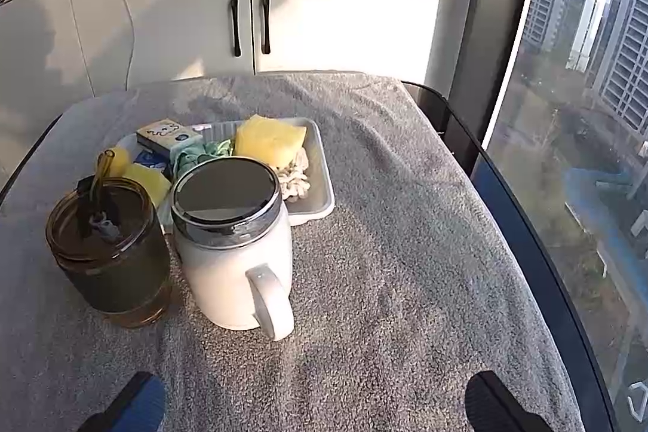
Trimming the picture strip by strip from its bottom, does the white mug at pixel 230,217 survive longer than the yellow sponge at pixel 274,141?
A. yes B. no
B
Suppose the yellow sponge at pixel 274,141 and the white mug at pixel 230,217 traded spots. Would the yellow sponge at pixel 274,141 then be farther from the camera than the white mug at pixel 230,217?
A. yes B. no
B
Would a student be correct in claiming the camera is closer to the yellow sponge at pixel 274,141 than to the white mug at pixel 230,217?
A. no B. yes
A
